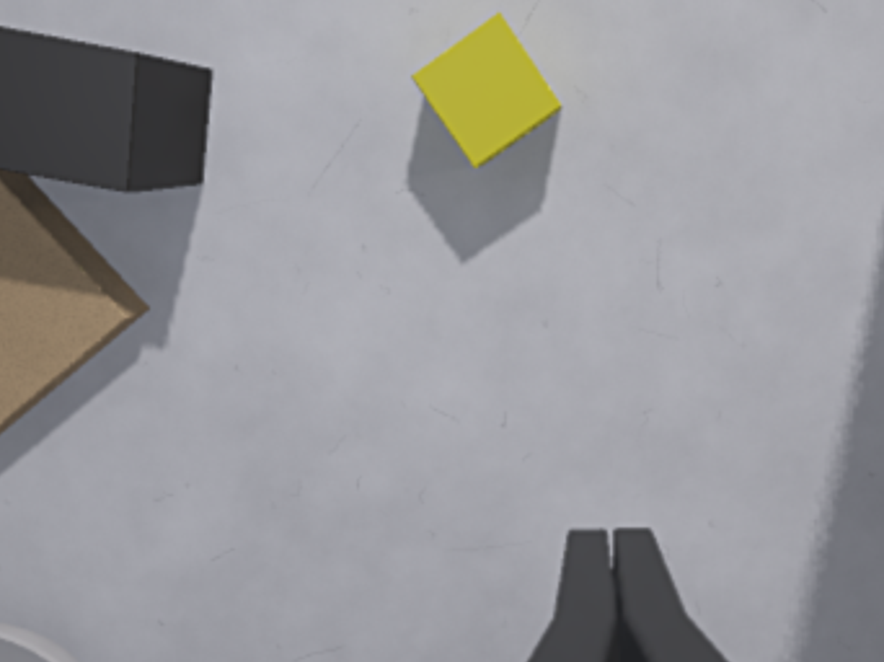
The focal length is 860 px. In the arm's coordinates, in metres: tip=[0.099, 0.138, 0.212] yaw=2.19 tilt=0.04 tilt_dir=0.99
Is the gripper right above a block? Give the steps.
Block: pixel (487, 91)
Going straight down, the gripper lands at: (572, 296)
Gap right in the image ≈ -0.034 m
Gap up in the image ≈ 0.093 m
Image right, in the arm's axes = (cos(yaw), sin(yaw)) = (cos(2.19), sin(2.19)) = (-0.580, 0.814)
Image up, in the arm's axes = (-sin(yaw), cos(yaw)) = (-0.814, -0.580)
Move = gap right × image right + gap up × image up = -0.034 × (-0.580, 0.814) + 0.093 × (-0.814, -0.580) = (-0.056, -0.082) m
Target = tip + move = (0.099, 0.138) + (-0.056, -0.082) = (0.043, 0.056) m
Length of the move = √((-0.056)² + (-0.082)²) = 0.099 m
Lined up (within 0.02 m)? 0.099 ≥ 0.02, so no
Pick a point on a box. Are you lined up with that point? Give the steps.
Box: pixel (65, 107)
Going straight down, the gripper lands at: (572, 296)
Gap right in the image ≈ -0.190 m
Gap up in the image ≈ 0.089 m
Image right, in the arm's axes = (cos(yaw), sin(yaw)) = (cos(2.19), sin(2.19)) = (-0.580, 0.814)
Image up, in the arm's axes = (-sin(yaw), cos(yaw)) = (-0.814, -0.580)
Move = gap right × image right + gap up × image up = -0.190 × (-0.580, 0.814) + 0.089 × (-0.814, -0.580) = (0.038, -0.206) m
Target = tip + move = (0.099, 0.138) + (0.038, -0.206) = (0.137, -0.068) m
Length of the move = √(0.038² + (-0.206)²) = 0.209 m
Lined up (within 0.02 m)? 0.209 ≥ 0.02, so no
